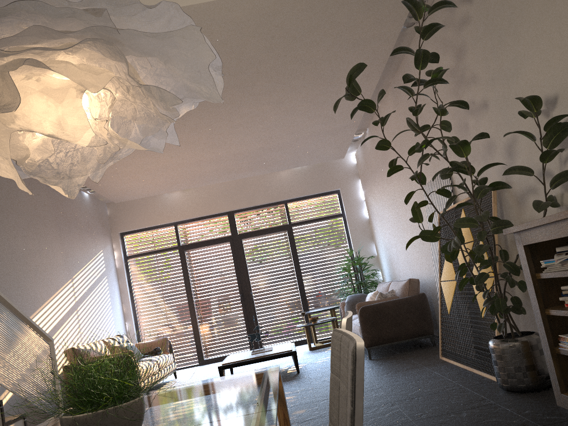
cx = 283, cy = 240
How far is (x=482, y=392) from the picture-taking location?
12.3ft

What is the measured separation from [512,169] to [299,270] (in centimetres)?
679

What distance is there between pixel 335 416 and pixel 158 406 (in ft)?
2.98

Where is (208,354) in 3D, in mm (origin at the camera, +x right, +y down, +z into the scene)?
(-1493, 2279, 9760)

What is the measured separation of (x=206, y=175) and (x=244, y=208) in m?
1.38

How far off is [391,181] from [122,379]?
670cm

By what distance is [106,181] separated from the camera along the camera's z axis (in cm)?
806

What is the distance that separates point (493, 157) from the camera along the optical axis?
13.8 ft

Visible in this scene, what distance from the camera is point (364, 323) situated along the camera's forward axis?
6.34 m

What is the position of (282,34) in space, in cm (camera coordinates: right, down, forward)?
(-1, -193, 462)

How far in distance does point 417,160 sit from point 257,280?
469 centimetres

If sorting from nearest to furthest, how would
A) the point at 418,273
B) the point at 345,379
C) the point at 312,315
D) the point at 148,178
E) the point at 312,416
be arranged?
1. the point at 345,379
2. the point at 312,416
3. the point at 418,273
4. the point at 148,178
5. the point at 312,315

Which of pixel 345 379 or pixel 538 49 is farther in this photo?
pixel 538 49

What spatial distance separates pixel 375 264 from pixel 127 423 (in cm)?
872

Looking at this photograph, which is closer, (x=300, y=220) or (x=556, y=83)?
(x=556, y=83)

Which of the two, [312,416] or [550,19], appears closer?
[550,19]

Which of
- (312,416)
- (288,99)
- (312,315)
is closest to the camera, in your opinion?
(312,416)

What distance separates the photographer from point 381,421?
3546 millimetres

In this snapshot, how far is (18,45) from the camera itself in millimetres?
1281

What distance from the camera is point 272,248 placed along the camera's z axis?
9996 mm

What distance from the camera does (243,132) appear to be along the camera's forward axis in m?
7.07

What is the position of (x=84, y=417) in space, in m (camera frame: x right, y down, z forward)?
(-0.54, 0.48, 1.32)

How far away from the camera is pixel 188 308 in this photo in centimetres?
986
